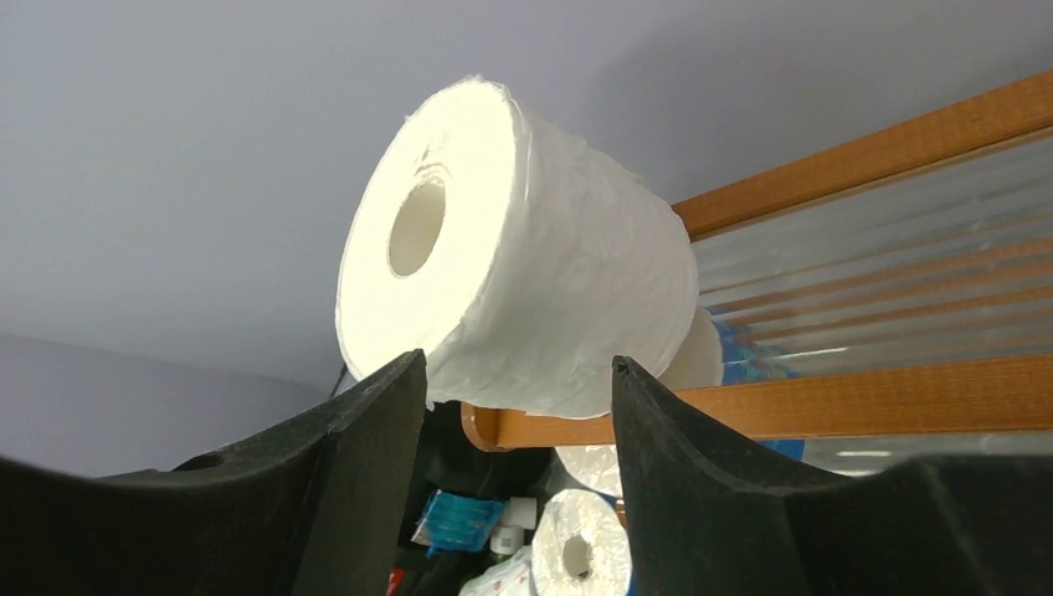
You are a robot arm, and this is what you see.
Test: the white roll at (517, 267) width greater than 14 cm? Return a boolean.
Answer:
false
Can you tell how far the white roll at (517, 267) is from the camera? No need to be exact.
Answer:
16 cm
